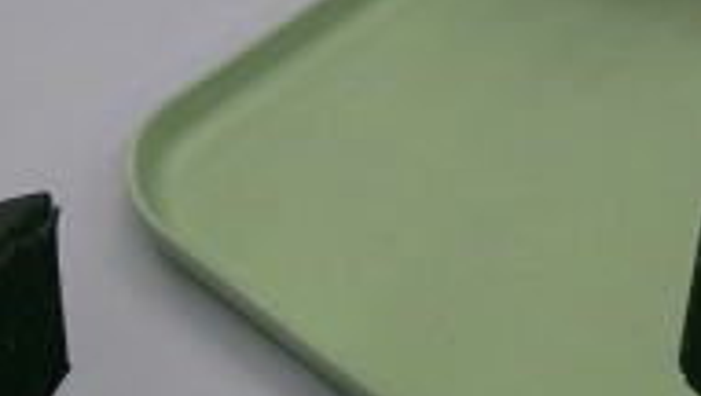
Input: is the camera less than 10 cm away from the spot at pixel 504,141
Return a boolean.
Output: false
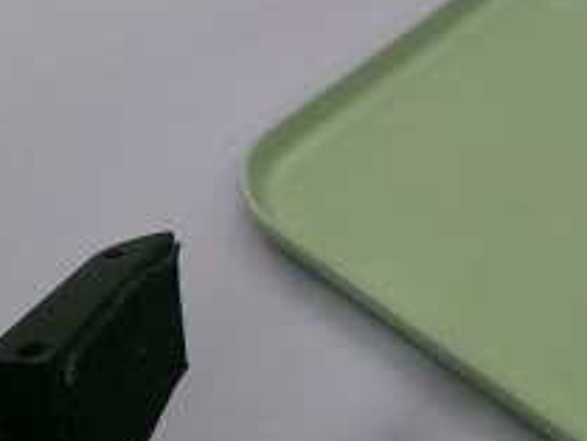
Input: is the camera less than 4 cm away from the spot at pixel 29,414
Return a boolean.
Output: false
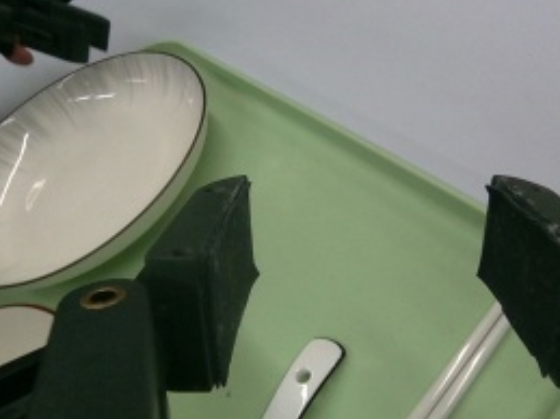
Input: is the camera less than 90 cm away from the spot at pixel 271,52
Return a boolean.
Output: true
